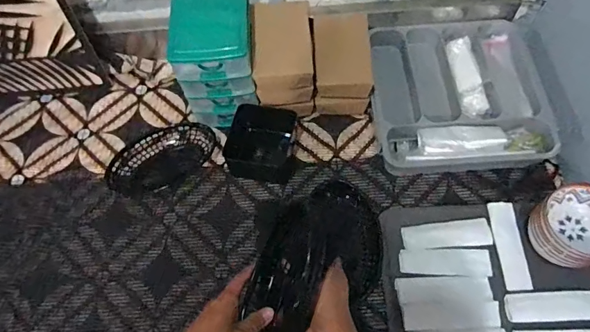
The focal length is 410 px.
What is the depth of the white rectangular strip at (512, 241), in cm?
71.0
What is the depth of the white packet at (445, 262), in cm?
69.6
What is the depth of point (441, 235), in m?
0.714
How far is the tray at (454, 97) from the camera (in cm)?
83.1
